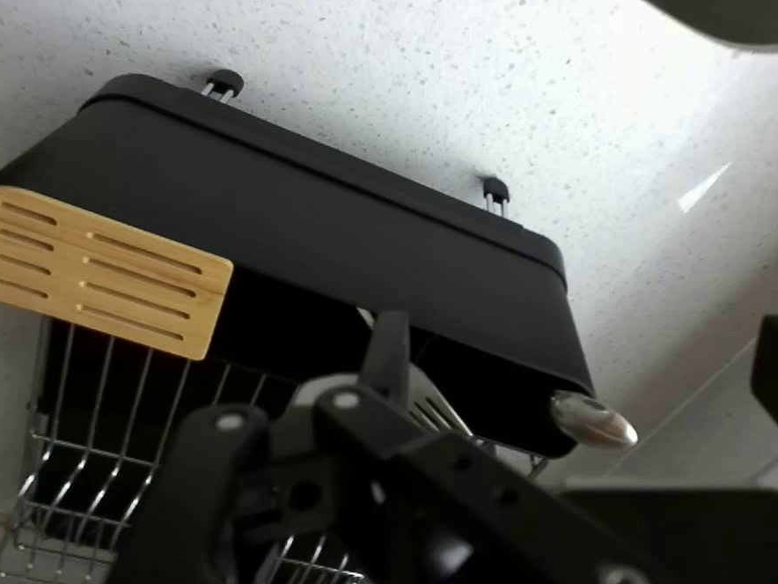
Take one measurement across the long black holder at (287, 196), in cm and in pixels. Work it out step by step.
Real size ≈ 27.9 cm
Edge pixels: (41, 141), (586, 361)
Size in pixels = √((586 - 41)² + (361 - 141)²) = 588 px
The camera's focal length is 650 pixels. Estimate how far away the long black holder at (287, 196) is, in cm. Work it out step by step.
Distance from the camera = focal length × real size / size in pixels = 650 × 27.9 / 588 = 30.8 cm
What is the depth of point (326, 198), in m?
0.35
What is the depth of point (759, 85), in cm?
43.2
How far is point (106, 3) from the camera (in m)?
0.39
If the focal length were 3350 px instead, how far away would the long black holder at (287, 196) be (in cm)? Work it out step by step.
Distance from the camera = focal length × real size / size in pixels = 3350 × 27.9 / 588 = 159.0 cm
